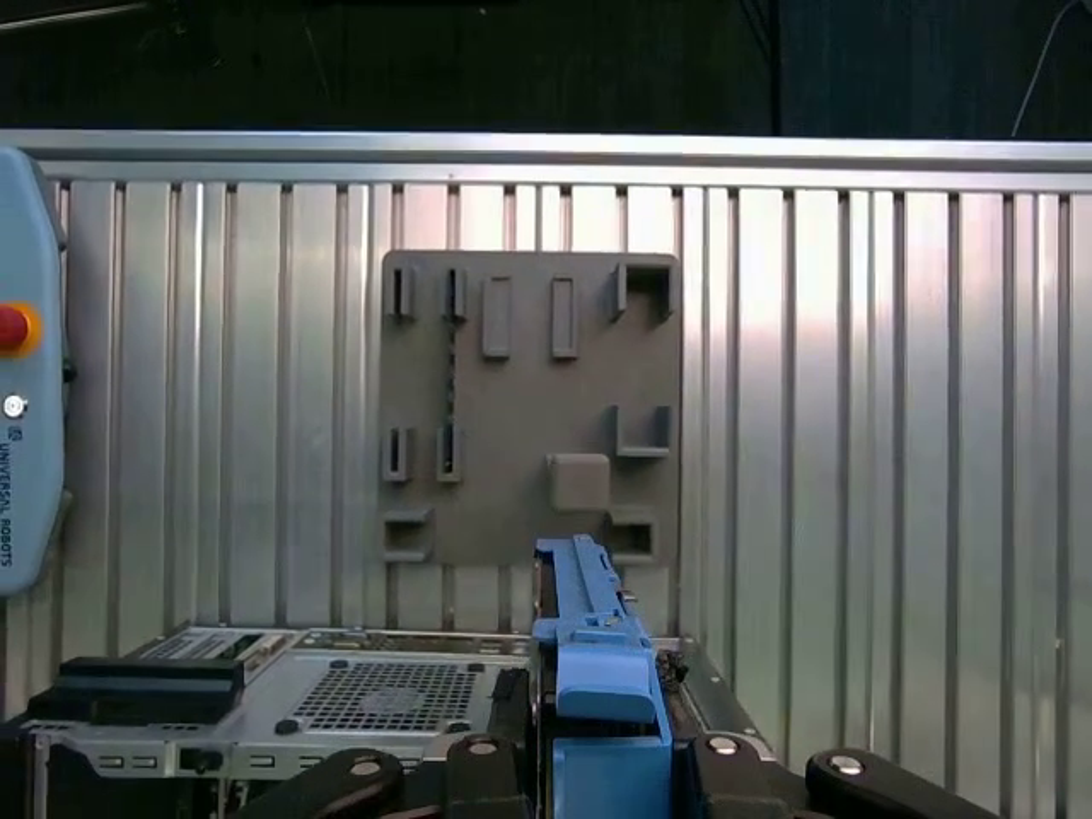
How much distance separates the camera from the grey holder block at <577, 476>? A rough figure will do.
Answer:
~0.33 m
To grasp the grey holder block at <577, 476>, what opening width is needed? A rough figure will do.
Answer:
~0.03 m
